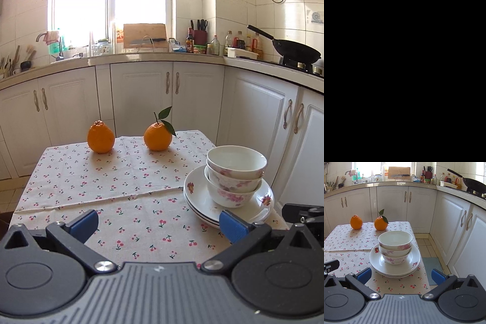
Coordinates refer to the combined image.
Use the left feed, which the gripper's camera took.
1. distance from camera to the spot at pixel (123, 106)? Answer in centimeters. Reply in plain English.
The depth of the spot at pixel (123, 106) is 111.6 centimetres.
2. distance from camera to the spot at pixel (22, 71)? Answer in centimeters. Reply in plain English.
The depth of the spot at pixel (22, 71) is 107.8 centimetres.
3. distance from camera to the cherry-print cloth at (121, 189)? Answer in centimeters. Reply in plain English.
The depth of the cherry-print cloth at (121, 189) is 39.9 centimetres.
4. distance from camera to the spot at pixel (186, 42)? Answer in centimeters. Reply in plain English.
The depth of the spot at pixel (186, 42) is 134.4 centimetres.
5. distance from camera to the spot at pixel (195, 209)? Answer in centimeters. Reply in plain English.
The depth of the spot at pixel (195, 209) is 30.0 centimetres.
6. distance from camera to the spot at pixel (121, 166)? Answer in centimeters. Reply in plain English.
The depth of the spot at pixel (121, 166) is 47.3 centimetres.
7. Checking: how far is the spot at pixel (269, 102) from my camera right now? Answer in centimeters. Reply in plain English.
Looking through the camera, the spot at pixel (269, 102) is about 79.9 centimetres away.
